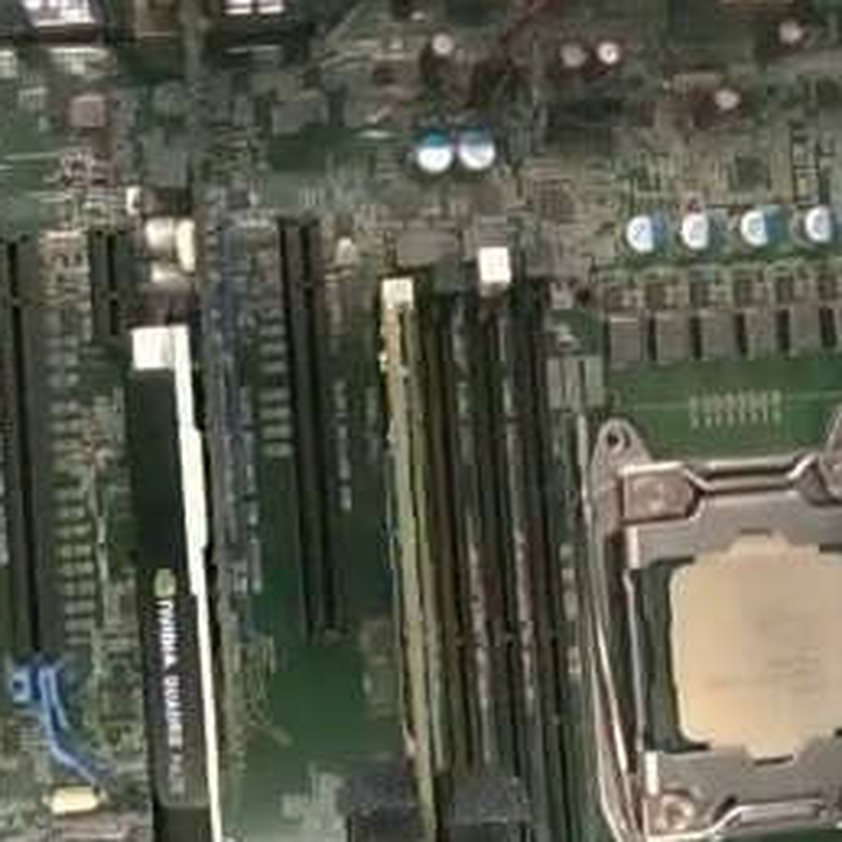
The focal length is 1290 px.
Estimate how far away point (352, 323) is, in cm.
28.4
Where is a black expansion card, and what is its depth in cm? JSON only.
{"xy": [173, 606], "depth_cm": 21.0}
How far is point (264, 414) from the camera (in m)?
0.281
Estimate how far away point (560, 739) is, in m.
0.280
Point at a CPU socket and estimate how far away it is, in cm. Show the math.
Pixel: (762, 651)
Endpoints: (740, 460), (777, 829)
Apparent span = sqrt((777 - 740)**2 + (829 - 460)**2) = 371 px
Actual span ~ 8.1 cm
Distance from the camera = focal length * actual span / apparent span = 1290 * 8.1 / 371 = 28.2 cm
